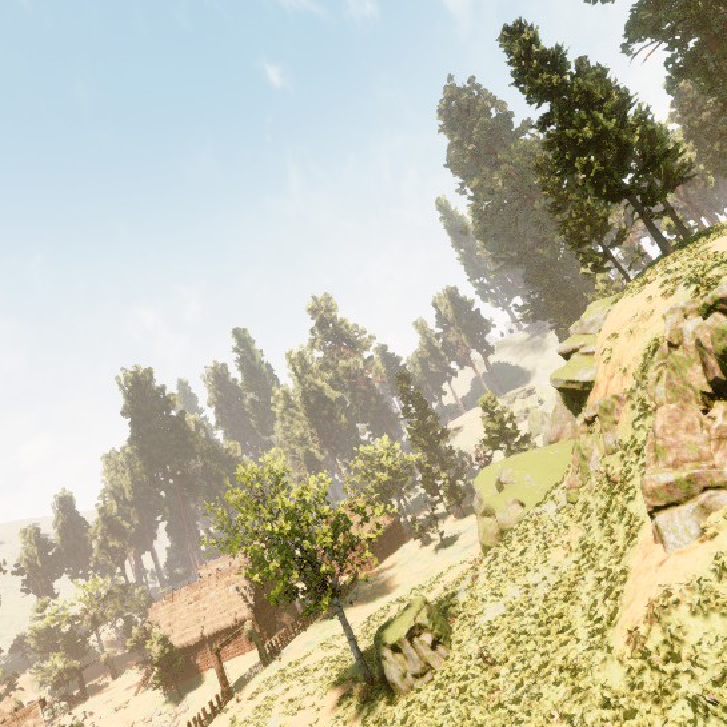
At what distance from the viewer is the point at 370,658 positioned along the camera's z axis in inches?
1013

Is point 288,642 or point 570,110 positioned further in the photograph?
point 288,642

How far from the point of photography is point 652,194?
78.3 ft

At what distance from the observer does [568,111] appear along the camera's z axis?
901 inches

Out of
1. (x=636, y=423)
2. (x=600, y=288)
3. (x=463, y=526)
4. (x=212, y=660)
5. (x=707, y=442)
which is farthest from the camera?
(x=600, y=288)

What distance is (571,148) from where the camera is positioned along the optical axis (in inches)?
905

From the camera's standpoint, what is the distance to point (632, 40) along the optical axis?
142 ft

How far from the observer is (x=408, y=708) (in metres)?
17.1

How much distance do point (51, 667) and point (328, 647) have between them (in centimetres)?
5953

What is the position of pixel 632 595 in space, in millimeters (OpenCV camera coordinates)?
(7740, 6646, 12312)

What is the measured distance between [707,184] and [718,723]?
9006cm

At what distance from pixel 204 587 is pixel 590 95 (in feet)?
184

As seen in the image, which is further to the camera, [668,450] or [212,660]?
[212,660]

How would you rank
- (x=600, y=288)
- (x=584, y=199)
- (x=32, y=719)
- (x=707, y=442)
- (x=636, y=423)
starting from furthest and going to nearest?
(x=600, y=288), (x=32, y=719), (x=584, y=199), (x=636, y=423), (x=707, y=442)

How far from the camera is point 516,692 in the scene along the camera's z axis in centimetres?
1341

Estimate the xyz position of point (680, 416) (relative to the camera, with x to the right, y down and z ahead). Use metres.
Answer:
(10.22, 1.70, 13.70)

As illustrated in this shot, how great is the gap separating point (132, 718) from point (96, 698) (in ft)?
54.7

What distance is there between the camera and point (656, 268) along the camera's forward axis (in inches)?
815

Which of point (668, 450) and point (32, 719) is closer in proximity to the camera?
point (668, 450)

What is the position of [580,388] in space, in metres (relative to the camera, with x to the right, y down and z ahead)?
(11.21, 1.28, 21.95)

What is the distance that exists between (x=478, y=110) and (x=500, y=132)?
605 centimetres

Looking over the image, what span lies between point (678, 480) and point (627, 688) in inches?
223

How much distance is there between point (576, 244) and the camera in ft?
127
